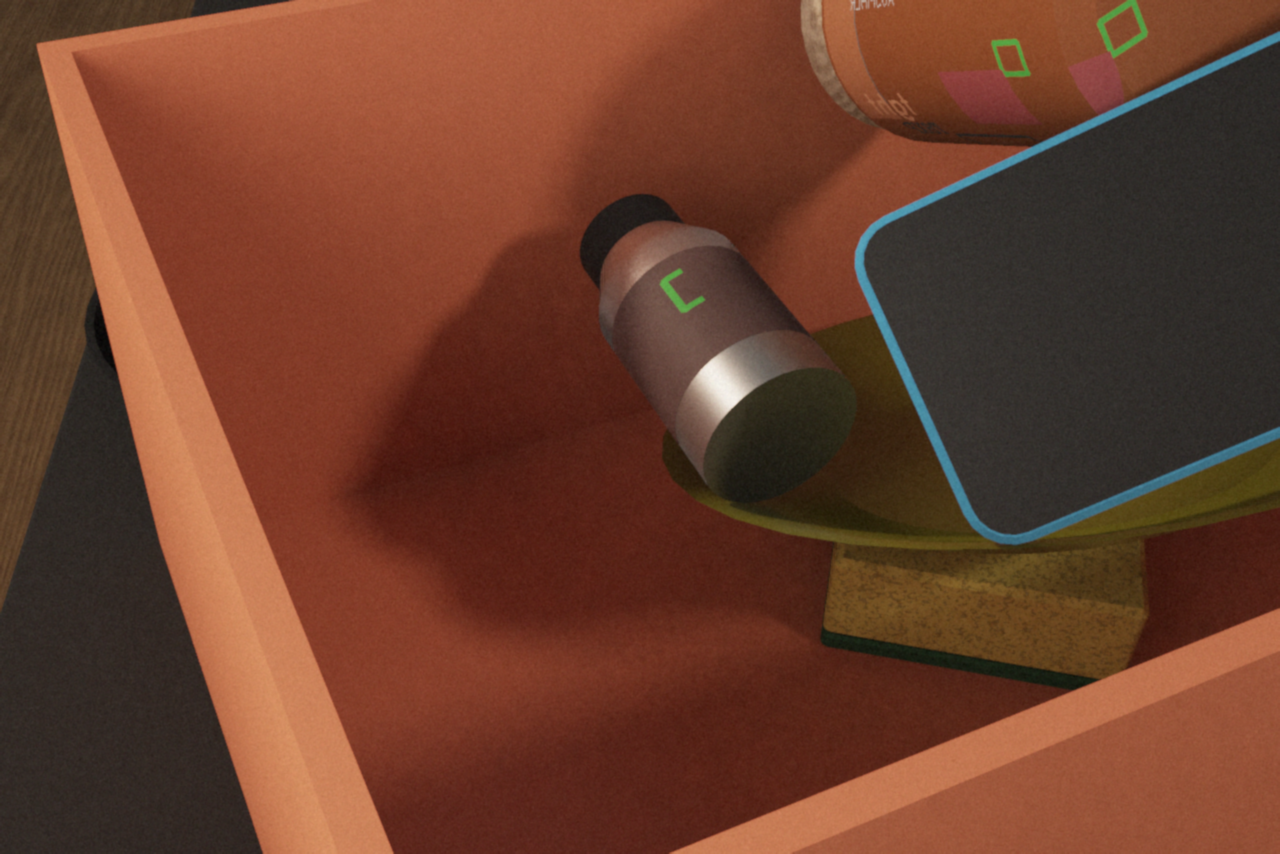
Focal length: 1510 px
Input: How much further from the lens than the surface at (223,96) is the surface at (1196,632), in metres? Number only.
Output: 0.080
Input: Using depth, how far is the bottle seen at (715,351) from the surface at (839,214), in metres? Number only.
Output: 0.156
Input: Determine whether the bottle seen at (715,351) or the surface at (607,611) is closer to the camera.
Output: bottle seen at (715,351)
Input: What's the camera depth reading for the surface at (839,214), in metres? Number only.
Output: 0.499
